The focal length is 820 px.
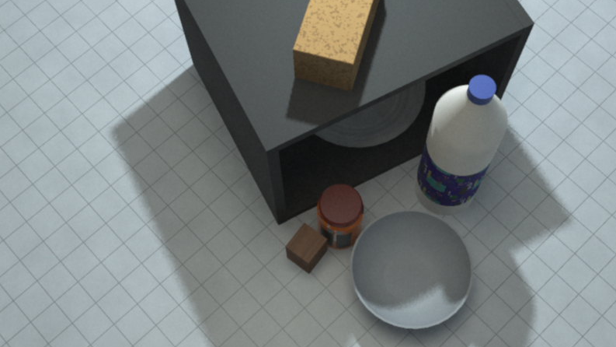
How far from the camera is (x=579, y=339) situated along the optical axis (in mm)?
1119

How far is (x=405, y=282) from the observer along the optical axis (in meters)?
1.15

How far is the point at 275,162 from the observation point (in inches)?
38.58

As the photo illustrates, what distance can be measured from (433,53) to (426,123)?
25.6 cm

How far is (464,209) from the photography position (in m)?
1.19

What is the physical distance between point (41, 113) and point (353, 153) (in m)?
0.48

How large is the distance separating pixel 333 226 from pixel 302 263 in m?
0.09

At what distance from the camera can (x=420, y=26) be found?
99.6 centimetres

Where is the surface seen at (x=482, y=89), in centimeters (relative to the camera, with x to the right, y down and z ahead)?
(19.4, -9.3, 91.4)

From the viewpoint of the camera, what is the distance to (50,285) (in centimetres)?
115.9

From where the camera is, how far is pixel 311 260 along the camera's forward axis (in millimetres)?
1110

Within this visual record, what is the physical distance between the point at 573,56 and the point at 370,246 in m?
0.45

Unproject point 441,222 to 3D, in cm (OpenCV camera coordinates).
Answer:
(18.2, 6.7, 112.6)

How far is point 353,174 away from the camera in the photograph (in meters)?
1.20

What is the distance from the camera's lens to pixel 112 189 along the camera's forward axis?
3.976 ft

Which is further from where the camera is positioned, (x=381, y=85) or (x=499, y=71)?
(x=499, y=71)

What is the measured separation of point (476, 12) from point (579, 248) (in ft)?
1.27

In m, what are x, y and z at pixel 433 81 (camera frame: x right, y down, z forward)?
(0.190, -0.140, 1.253)

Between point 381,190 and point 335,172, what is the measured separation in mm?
72
